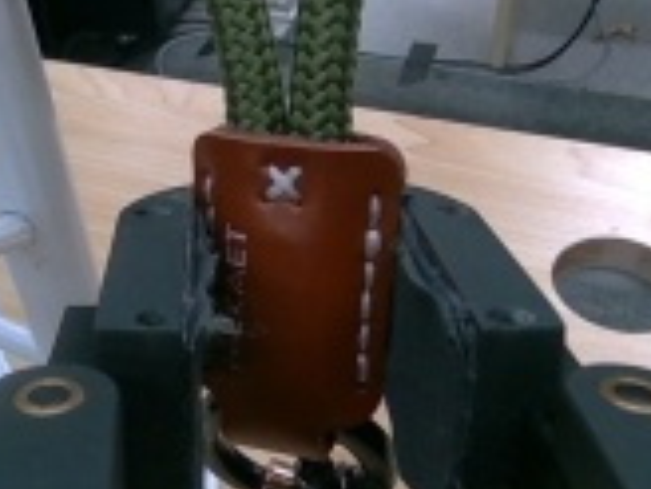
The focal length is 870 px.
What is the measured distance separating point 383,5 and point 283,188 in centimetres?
177.1

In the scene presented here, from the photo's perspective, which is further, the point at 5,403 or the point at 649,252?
the point at 649,252

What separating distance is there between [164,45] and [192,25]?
0.289 feet

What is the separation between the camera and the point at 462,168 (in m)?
0.395

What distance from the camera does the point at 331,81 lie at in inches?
3.50

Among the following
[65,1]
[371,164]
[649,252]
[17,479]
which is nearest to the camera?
[17,479]

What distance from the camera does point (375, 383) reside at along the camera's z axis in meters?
0.093

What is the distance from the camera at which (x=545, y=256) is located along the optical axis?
355 mm

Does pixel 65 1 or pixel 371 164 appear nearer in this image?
pixel 371 164

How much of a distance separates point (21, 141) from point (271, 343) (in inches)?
3.72

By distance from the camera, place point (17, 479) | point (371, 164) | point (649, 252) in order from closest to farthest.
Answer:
point (17, 479) → point (371, 164) → point (649, 252)

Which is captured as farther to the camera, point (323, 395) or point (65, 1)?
point (65, 1)

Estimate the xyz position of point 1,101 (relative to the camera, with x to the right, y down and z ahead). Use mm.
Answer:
(-61, -27, 155)

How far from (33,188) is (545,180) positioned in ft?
0.879

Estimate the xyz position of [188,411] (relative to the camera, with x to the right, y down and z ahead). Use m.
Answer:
(-0.012, 0.014, 0.075)

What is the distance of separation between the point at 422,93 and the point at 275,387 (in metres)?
1.510

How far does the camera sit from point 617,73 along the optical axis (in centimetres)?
159.1

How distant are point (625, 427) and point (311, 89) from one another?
0.043 metres

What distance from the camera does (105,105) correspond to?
1.440 feet

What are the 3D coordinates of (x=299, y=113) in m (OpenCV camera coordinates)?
(-0.003, -0.014, 0.090)

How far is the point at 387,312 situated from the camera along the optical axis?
91 mm

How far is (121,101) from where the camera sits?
442 millimetres

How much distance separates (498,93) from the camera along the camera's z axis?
61.29 inches
